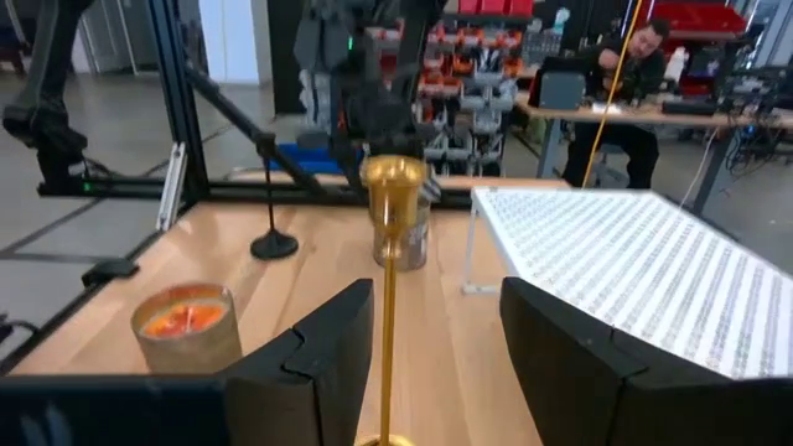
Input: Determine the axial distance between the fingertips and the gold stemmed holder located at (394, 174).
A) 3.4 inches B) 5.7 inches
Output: A
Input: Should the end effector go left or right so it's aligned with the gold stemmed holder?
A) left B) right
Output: A
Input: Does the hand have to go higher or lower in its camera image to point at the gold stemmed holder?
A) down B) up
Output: B
